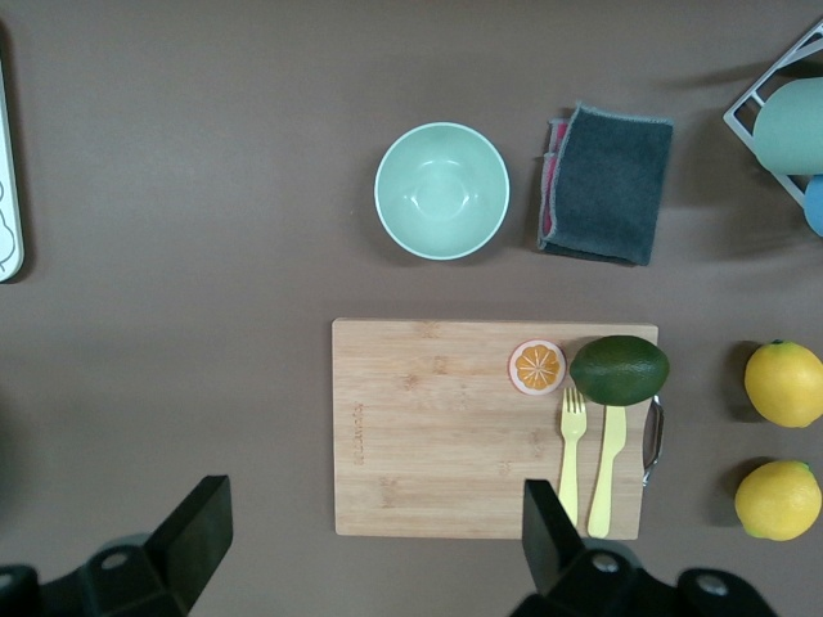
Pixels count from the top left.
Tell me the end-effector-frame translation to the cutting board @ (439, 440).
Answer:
4.0 centimeters right, 11.7 centimeters down, 34.6 centimeters forward
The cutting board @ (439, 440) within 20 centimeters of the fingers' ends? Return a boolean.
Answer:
false
